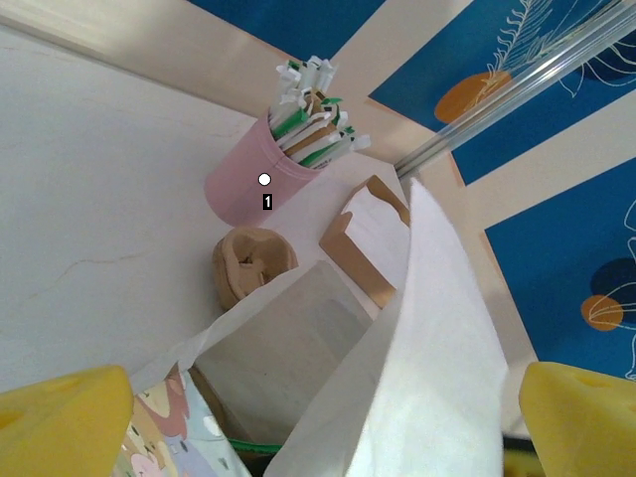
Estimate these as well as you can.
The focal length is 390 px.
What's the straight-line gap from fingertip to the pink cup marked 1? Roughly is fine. 16 inches
